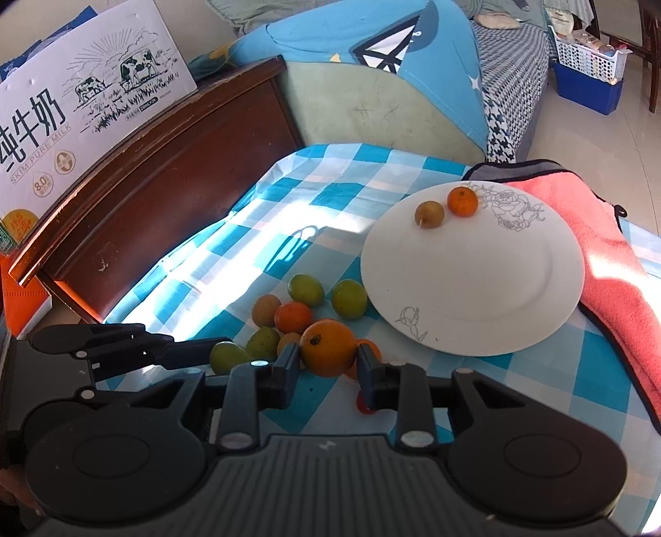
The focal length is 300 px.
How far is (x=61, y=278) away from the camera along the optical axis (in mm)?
271

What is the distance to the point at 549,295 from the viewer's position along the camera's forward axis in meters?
0.192

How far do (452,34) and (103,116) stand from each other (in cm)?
44.0

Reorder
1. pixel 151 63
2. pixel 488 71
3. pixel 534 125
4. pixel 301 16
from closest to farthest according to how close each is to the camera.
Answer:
pixel 151 63, pixel 301 16, pixel 488 71, pixel 534 125

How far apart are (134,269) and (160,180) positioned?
124 mm

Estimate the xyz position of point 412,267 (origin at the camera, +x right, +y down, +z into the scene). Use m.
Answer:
(0.076, -0.009, 0.264)

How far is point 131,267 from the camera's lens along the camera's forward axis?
13.82 inches

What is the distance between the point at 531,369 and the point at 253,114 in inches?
18.72

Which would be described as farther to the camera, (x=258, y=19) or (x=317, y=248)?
(x=258, y=19)

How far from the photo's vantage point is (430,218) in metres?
0.274

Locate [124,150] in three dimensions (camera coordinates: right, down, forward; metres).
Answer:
(-0.235, -0.147, 0.279)

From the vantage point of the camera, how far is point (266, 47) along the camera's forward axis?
0.391 metres

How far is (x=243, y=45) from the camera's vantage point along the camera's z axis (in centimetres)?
41.5

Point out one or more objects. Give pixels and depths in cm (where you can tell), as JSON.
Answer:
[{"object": "pink towel", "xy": [611, 256]}, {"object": "orange", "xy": [328, 348], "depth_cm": 13.5}, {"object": "dark wooden headboard", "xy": [165, 174], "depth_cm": 34.6}, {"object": "milk carton box", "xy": [83, 98]}]

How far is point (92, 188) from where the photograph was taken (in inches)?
10.41

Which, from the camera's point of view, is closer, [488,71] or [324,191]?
[324,191]

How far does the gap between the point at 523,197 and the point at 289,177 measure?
34.0cm

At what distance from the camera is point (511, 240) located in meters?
0.245
